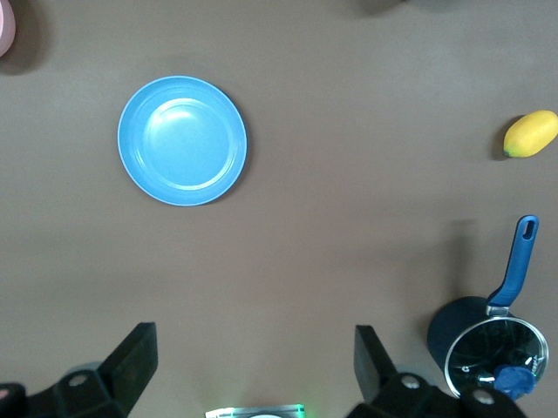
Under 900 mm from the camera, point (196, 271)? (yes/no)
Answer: yes
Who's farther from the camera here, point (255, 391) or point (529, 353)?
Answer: Point (255, 391), it's more distant.
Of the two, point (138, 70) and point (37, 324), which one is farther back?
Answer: point (37, 324)
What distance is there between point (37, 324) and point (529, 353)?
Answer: That's roughly 862 mm.
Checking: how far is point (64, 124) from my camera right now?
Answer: It's 535 mm away.
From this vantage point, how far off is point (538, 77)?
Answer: Maybe 534 mm.
